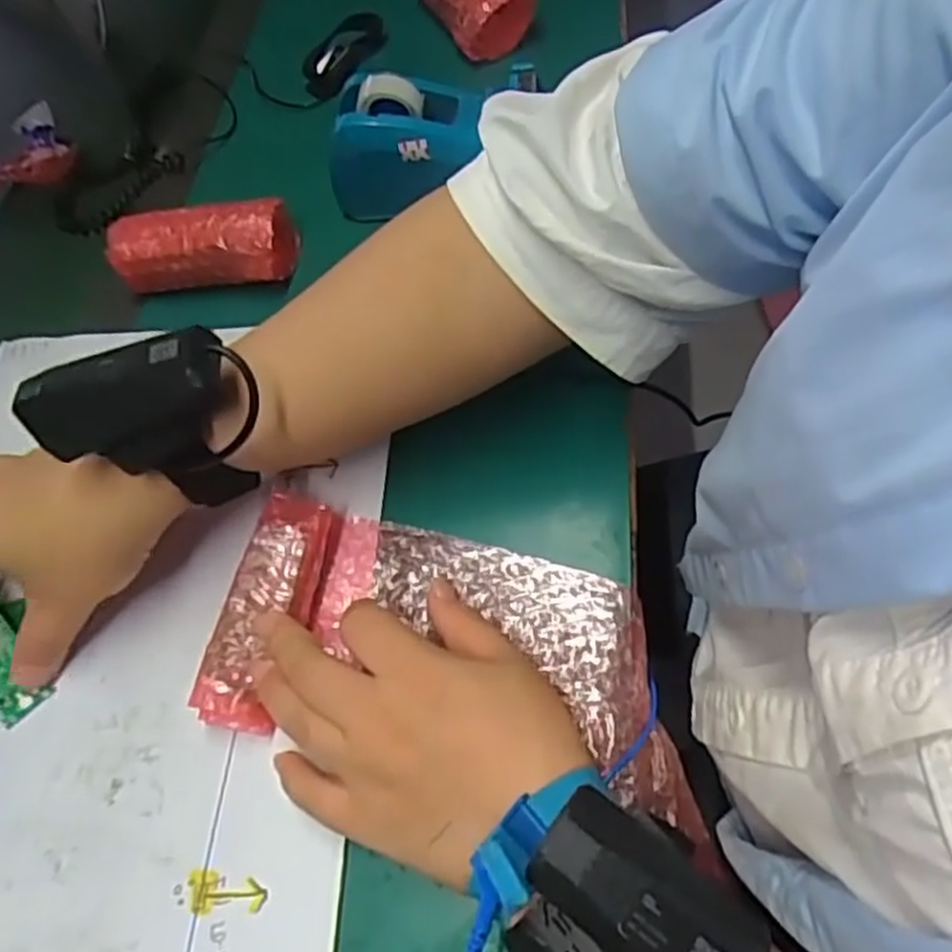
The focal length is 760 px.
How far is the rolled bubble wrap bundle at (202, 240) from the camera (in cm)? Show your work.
Edges: (106, 256), (298, 237)
True span ≈ 12.0 cm
Apparent span = sqrt((298 - 106)^2 + (256 - 237)^2) = 193 px
Depth = focal length * true span / apparent span = 760 * 12.0 / 193 = 47.3 cm
